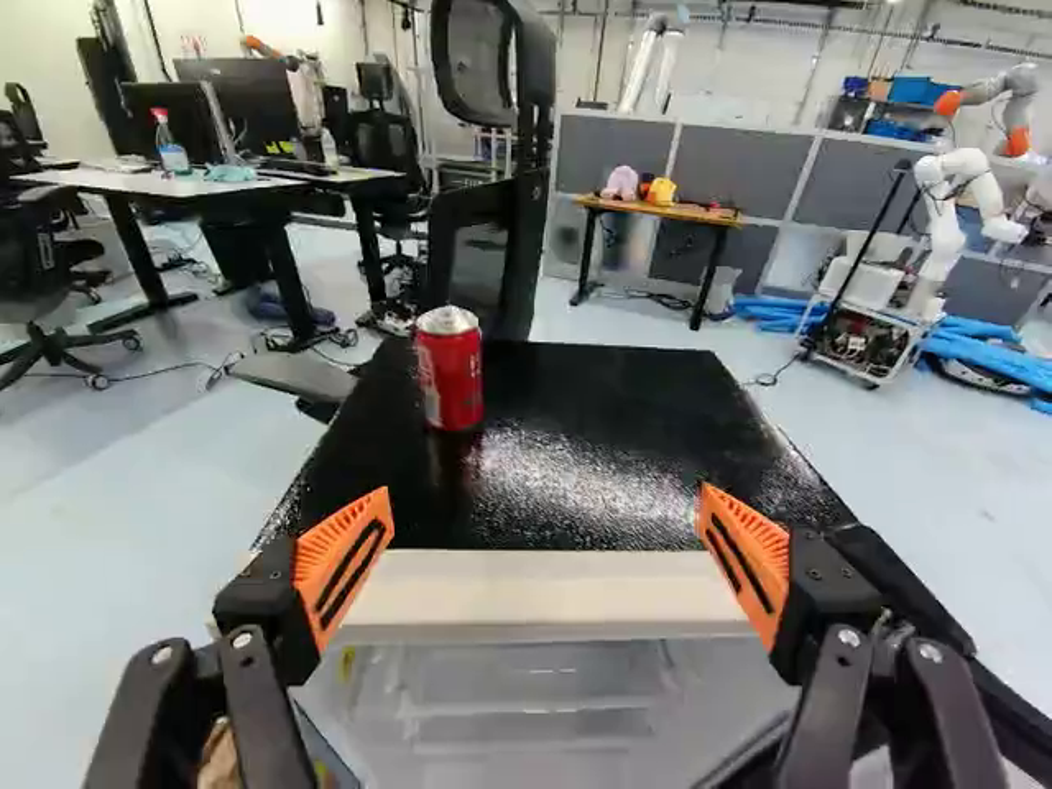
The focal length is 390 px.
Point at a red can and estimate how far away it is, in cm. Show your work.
Pixel: (447, 329)
Edges: (447, 306), (451, 429)
Size in the image = sqrt((451 - 447)**2 + (429 - 306)**2) = 123 px
Physical size ~ 11.1 cm
Depth = focal length * physical size / size in the image = 390 * 11.1 / 123 = 35.2 cm
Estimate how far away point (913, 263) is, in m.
2.26
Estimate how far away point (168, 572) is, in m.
1.05
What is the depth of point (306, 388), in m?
0.71
